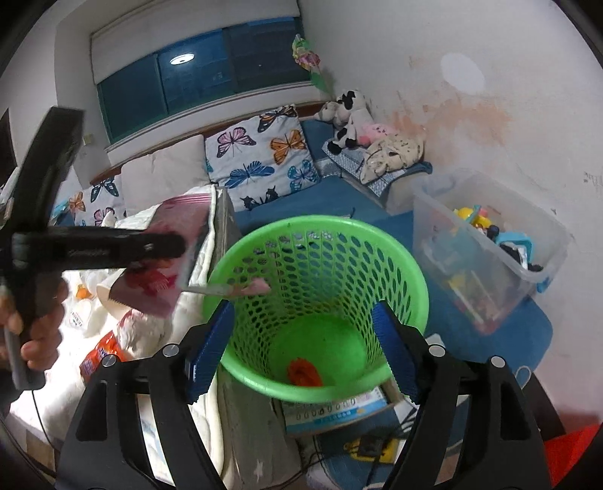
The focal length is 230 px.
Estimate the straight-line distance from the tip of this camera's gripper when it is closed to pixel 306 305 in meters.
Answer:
0.34

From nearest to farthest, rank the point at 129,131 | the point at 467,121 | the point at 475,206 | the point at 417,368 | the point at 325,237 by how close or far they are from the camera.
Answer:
the point at 417,368
the point at 325,237
the point at 475,206
the point at 467,121
the point at 129,131

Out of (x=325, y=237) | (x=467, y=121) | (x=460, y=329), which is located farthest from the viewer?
(x=467, y=121)

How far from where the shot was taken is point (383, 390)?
1.169ft

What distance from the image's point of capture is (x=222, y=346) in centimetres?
9.2

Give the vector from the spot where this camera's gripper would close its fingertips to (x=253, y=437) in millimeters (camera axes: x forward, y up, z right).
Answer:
(42, -162, -52)

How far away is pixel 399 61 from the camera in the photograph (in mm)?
719

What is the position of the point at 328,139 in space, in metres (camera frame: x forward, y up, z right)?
(1.300, 0.628, 0.155)

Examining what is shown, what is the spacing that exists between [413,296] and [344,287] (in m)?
0.18

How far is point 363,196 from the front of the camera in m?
1.07

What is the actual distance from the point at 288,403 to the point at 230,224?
0.38 metres

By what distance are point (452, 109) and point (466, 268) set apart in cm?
57.1

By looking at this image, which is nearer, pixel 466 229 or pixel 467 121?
pixel 466 229

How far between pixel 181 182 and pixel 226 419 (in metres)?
1.20

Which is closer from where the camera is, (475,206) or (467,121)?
(475,206)

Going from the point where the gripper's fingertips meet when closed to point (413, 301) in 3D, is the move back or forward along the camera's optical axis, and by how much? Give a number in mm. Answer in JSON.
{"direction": "forward", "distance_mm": 112}

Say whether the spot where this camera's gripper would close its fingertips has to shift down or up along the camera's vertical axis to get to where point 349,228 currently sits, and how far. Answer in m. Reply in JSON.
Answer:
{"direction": "up", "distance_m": 0.059}

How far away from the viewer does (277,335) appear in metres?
0.44

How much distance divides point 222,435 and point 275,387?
6.8 cm

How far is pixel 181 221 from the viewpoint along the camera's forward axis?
6.98 inches

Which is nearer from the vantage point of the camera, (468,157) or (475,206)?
(475,206)

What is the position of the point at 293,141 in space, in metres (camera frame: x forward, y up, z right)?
(1.177, 0.549, -0.051)

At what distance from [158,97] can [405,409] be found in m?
2.51

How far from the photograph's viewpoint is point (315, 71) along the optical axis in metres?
1.29

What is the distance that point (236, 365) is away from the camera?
0.619ft

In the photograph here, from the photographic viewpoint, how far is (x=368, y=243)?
336mm

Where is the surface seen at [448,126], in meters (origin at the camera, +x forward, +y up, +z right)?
(0.648, 0.427, 0.530)
